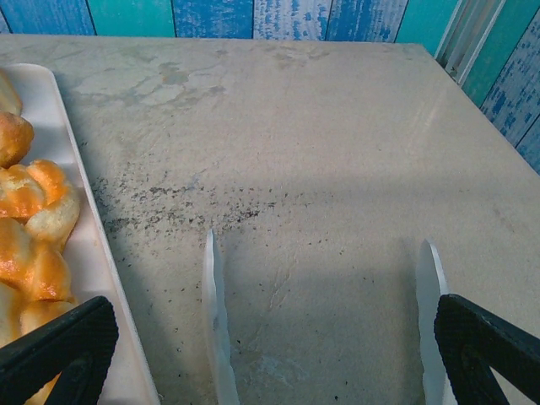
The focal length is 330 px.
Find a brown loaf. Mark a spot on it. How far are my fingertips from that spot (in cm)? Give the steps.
Where the fingertips would meet: pixel (275, 313), depth ≈ 9.6 cm
Brown loaf: pixel (15, 130), depth ≈ 20.4 cm
Ahead = object depth − fingertip depth = 20.4 − 9.6 = 10.8 cm
Right of the fingertips ≈ -16.0 cm
Down from the fingertips ≈ -7.6 cm
Distance = √(ahead² + right² + down²) = √(10.8² + (-16.0)² + (-7.6)²) = 20.7 cm
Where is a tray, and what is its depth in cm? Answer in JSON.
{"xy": [87, 253], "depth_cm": 18.8}
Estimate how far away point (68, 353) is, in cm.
7.5
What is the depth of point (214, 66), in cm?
35.2
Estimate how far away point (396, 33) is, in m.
0.430
